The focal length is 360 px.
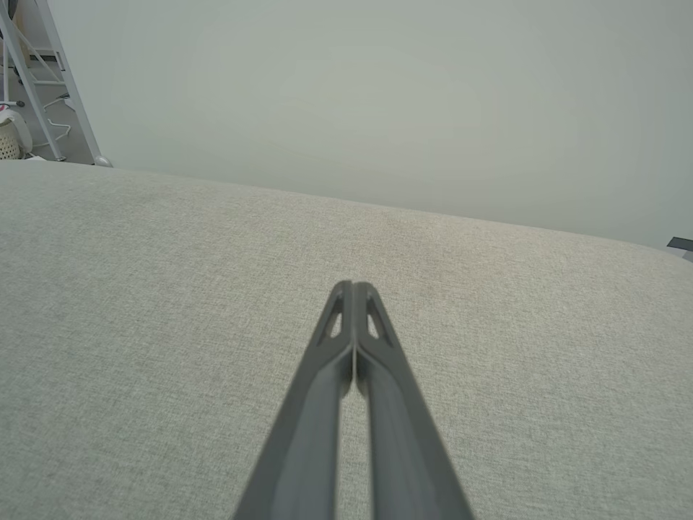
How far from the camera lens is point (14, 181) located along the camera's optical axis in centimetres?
40.4

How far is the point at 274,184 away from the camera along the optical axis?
0.660 metres

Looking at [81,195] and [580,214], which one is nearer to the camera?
[81,195]

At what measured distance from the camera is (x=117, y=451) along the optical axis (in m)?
0.184

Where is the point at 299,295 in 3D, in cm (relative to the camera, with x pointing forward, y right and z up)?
(27.4, -3.7, -2.8)

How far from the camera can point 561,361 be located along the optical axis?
0.843 ft

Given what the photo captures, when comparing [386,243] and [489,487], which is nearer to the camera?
[489,487]

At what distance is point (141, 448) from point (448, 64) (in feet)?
1.739

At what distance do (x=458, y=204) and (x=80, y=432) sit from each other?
22.05 inches

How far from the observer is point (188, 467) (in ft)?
0.594

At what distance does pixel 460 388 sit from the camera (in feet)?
0.756

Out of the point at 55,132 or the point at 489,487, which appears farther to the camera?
the point at 55,132

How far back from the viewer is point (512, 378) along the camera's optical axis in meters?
0.242

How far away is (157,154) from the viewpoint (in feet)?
2.248

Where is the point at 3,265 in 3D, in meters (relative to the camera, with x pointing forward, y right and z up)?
(0.283, -0.286, -0.005)

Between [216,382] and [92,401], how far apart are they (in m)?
0.070

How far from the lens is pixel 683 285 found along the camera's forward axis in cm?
35.6

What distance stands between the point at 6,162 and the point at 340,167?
0.481 m

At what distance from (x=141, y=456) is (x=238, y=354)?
7.3cm

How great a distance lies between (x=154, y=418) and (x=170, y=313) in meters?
0.077

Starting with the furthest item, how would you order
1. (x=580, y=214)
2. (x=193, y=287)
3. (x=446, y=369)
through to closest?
(x=580, y=214), (x=193, y=287), (x=446, y=369)

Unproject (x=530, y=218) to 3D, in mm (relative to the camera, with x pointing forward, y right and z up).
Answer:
(587, 303, 68)

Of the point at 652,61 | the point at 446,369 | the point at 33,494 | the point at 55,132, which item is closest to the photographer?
the point at 33,494
